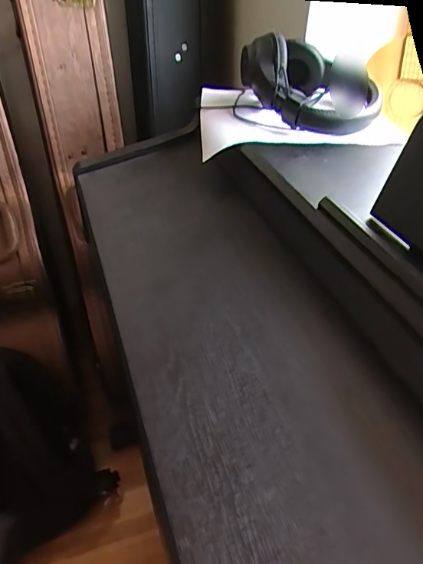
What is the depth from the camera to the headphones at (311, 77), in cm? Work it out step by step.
Edge pixels: (240, 60), (379, 112)
Actual span parallel to the image plane ~ 20.5 cm
Span in pixels = sqrt((379 - 240)**2 + (112 - 60)**2) = 148 px
Focal length ~ 440 px
Depth = focal length * actual span / span in pixels = 440 * 20.5 / 148 = 60.9 cm
